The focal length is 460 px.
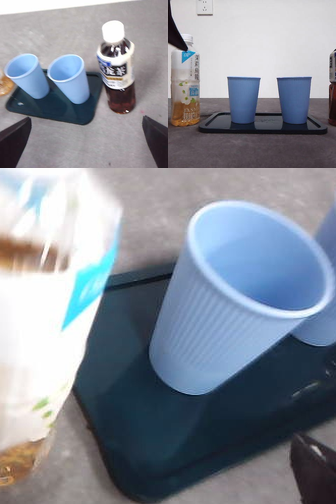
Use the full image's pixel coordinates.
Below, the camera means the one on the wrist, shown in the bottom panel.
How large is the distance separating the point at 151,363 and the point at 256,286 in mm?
88

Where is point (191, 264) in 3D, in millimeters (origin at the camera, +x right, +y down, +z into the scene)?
(12, -37, 241)

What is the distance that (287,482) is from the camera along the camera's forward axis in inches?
12.21

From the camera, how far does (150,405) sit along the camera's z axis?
1.004ft

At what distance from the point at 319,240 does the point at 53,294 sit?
25.3 cm

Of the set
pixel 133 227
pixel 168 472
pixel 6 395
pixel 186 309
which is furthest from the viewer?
pixel 133 227

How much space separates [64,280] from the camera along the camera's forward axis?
5.02 inches

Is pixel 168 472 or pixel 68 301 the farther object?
pixel 168 472

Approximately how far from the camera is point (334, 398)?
362 mm

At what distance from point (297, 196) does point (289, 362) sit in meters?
0.232

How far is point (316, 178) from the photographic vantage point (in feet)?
1.817

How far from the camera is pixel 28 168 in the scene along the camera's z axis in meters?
0.111

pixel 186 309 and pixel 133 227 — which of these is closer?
pixel 186 309

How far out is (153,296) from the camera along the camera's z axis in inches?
14.38

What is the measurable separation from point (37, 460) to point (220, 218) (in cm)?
17.4

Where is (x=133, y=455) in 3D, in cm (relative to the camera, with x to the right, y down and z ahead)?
(-2.1, 7.3, 28.2)

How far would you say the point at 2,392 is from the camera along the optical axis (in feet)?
0.533
